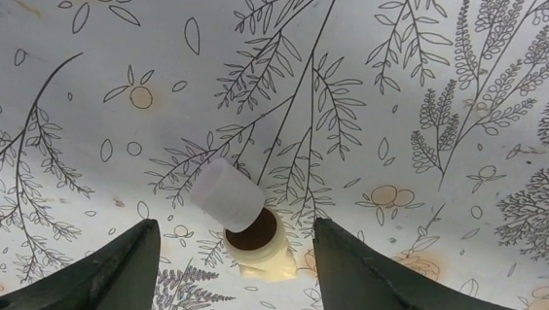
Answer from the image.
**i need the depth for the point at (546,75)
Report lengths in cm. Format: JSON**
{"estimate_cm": 13.6}

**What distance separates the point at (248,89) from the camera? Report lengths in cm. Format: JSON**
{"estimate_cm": 14.0}

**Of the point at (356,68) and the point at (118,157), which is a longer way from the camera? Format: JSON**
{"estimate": "point at (118,157)"}

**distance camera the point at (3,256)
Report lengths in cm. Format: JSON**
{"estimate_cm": 19.3}

